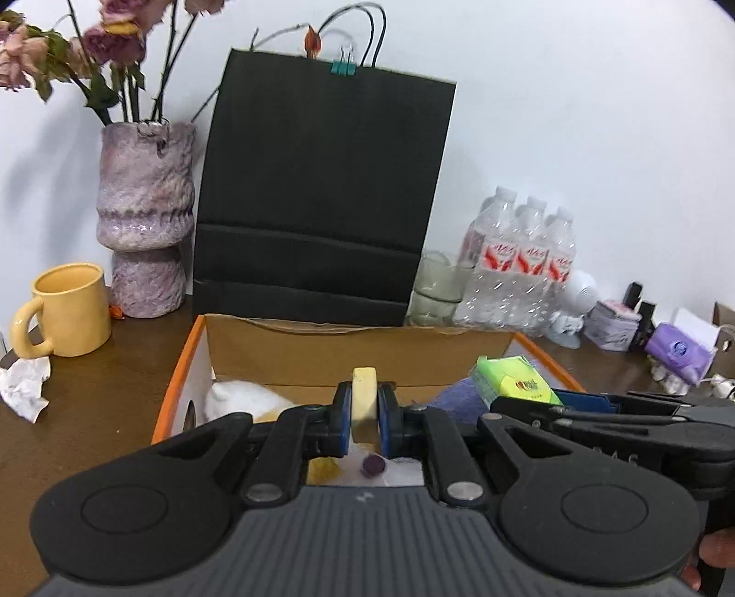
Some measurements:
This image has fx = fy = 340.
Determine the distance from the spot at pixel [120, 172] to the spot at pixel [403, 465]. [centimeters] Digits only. 38.8
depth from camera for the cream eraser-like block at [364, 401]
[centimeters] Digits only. 12.6
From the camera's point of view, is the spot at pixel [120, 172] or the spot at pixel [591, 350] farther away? spot at pixel [591, 350]
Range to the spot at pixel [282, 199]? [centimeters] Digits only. 34.2
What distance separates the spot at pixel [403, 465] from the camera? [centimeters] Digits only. 20.0
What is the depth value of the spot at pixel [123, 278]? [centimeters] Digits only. 34.5
